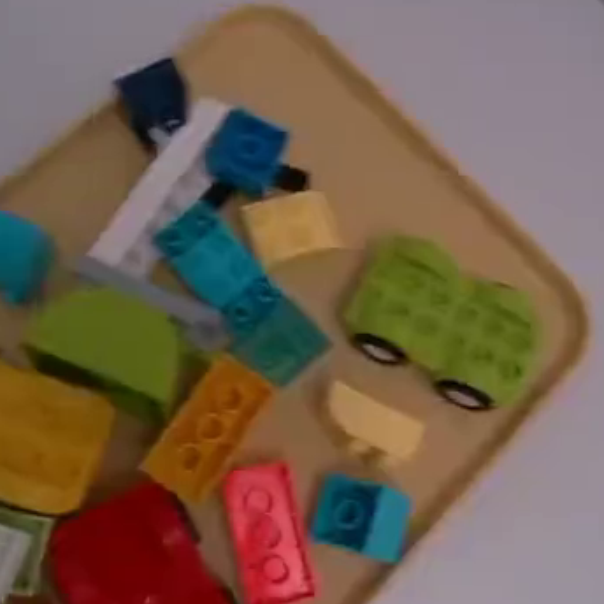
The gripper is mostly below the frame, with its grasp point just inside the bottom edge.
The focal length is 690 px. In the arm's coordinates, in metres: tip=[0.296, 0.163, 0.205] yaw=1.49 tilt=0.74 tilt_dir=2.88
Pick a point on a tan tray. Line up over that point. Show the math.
Tan tray: pixel (395, 169)
Going straight down, the gripper lands at: (224, 560)
Gap right in the picture ≈ 0.088 m
Gap up in the picture ≈ 0.206 m
Picture right, in the arm's axes = (cos(yaw), sin(yaw)) = (cos(1.49), sin(1.49)) = (0.081, 0.997)
Picture up, in the arm's axes = (-sin(yaw), cos(yaw)) = (-0.997, 0.081)
Move = gap right · picture right + gap up · picture up = 0.088 · (0.081, 0.997) + 0.206 · (-0.997, 0.081) = (-0.198, 0.104) m
Target = tip + move = (0.296, 0.163) + (-0.198, 0.104) = (0.098, 0.267) m
Distance to move = √((-0.198)² + 0.104²) = 0.224 m
Lined up before the move (within 0.02 m)? 0.224 ≥ 0.02, so no
